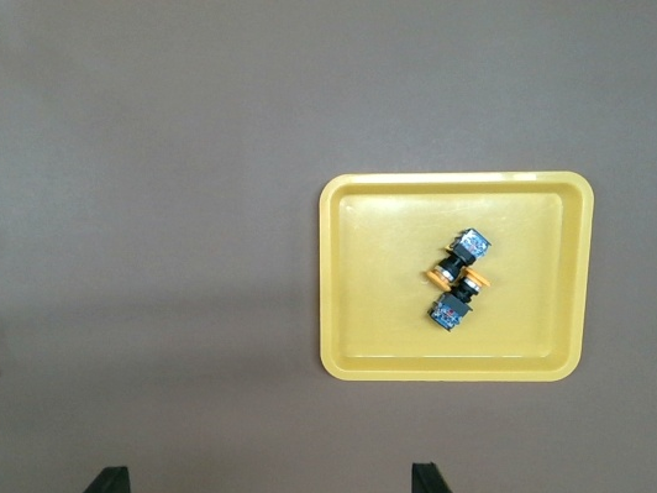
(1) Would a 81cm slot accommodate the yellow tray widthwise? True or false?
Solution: true
